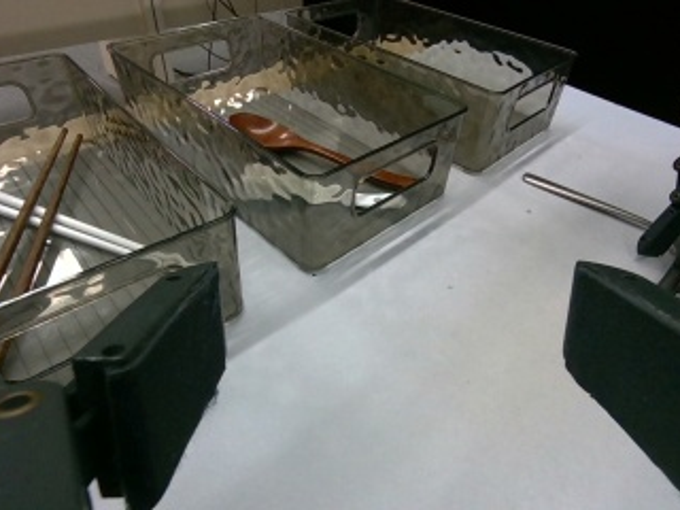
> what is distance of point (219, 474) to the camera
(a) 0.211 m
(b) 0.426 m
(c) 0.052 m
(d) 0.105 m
(a)
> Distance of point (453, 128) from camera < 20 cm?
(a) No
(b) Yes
(a)
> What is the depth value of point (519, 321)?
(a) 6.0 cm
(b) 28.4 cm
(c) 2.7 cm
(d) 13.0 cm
(b)
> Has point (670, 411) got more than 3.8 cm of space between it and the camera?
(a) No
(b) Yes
(b)
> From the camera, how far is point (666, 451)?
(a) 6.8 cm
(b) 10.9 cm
(a)
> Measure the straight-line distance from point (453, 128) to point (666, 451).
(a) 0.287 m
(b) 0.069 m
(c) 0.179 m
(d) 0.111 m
(a)
